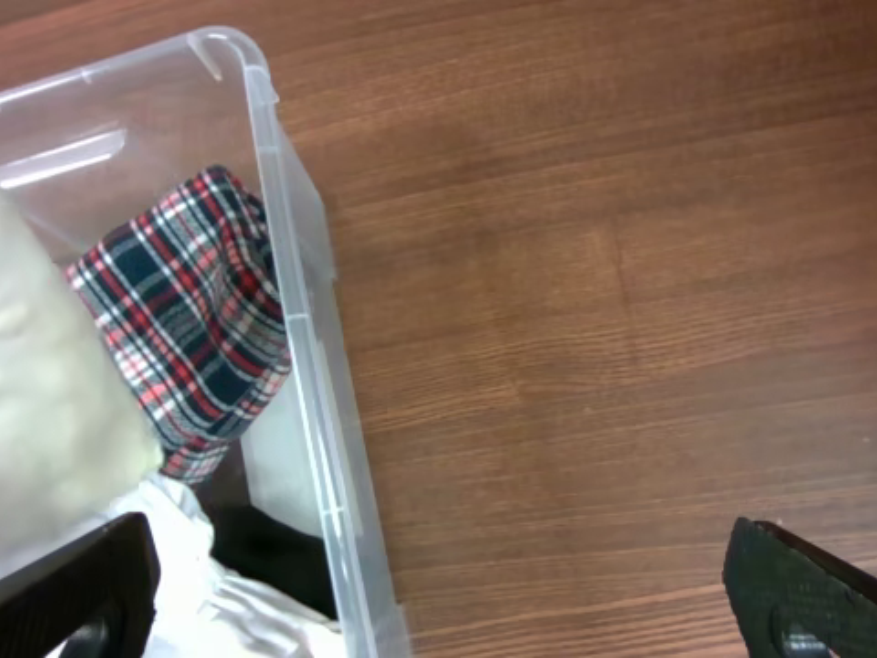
Depth to the plaid cloth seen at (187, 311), please. No need to be exact. Tell me briefly.

Depth: 13 in.

sideways offset the plaid cloth vs gripper
No need to be exact. Tell me briefly.

About 6 in left, I think.

